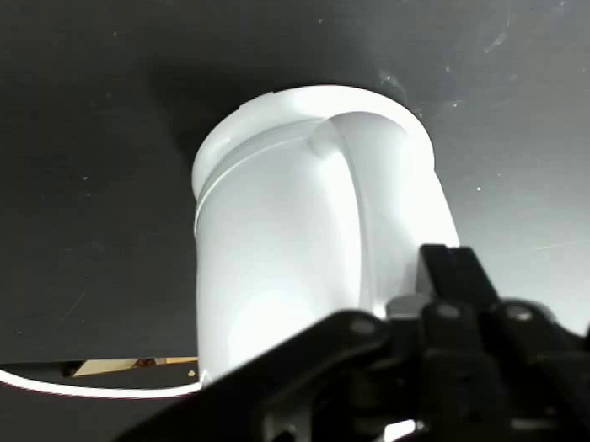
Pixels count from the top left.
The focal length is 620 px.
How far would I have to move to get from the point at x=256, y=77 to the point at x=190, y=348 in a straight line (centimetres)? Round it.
27 centimetres
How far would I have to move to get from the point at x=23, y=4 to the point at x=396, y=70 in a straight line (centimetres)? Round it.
17 centimetres
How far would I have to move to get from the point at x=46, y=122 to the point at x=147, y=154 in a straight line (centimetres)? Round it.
5 centimetres
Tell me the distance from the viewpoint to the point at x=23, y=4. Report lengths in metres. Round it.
0.26 metres
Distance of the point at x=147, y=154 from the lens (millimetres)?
332 millimetres
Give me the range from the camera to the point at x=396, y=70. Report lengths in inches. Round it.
12 inches
